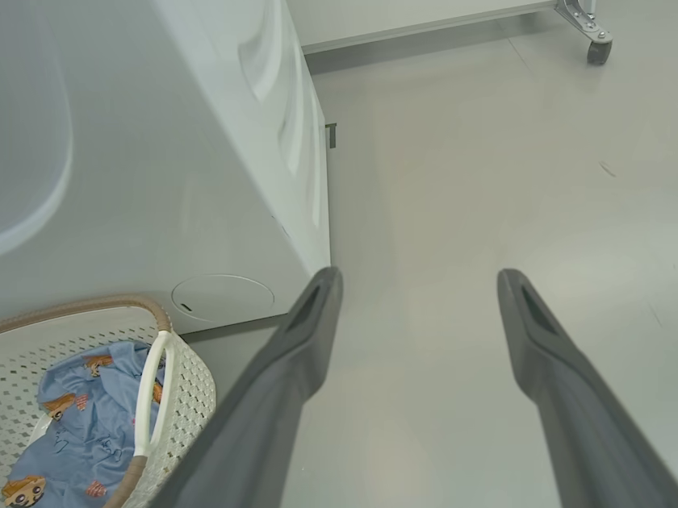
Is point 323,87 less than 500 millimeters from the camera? No.
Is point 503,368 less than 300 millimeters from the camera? No.
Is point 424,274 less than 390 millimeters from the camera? No.
